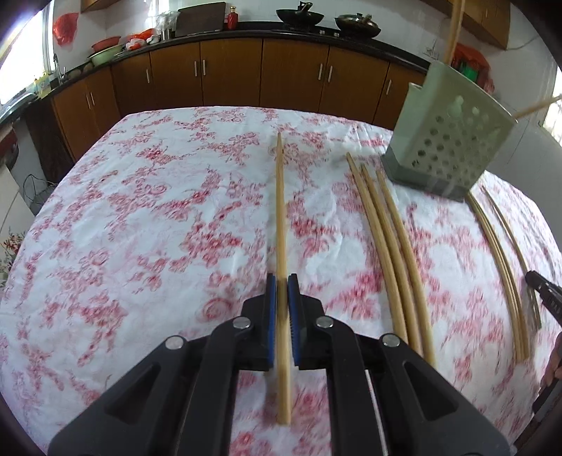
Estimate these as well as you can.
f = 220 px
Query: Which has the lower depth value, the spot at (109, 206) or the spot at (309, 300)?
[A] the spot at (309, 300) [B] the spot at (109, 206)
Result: A
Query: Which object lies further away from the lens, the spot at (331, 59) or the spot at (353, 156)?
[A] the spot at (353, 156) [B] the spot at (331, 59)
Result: B
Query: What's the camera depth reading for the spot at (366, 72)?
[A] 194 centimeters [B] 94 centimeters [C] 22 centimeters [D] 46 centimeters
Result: B
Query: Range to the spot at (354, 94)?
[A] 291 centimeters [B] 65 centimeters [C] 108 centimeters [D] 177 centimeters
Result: C
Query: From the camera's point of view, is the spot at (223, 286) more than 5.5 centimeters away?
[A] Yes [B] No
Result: A
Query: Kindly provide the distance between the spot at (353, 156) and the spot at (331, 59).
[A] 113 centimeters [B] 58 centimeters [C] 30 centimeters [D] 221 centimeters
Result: A
